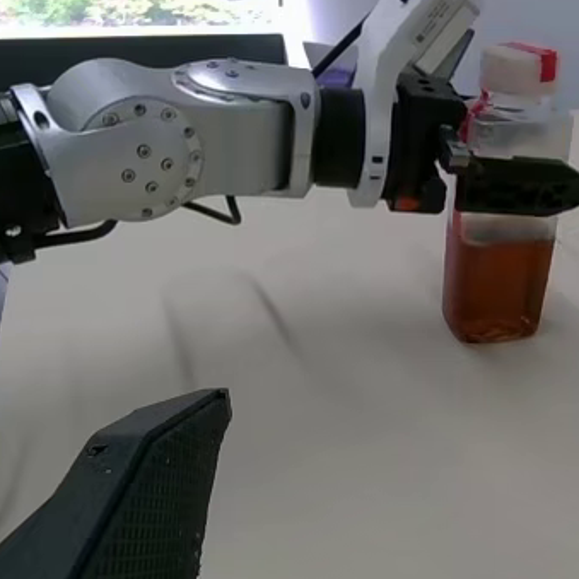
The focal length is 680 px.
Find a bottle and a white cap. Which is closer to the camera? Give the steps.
Bottle: at (497, 257), depth ~ 37.2 cm
White cap: at (518, 69), depth ~ 32.1 cm
Depths: 32.1 < 37.2
Answer: white cap
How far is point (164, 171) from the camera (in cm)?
28.9
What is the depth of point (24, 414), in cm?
33.9
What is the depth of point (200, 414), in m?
0.09
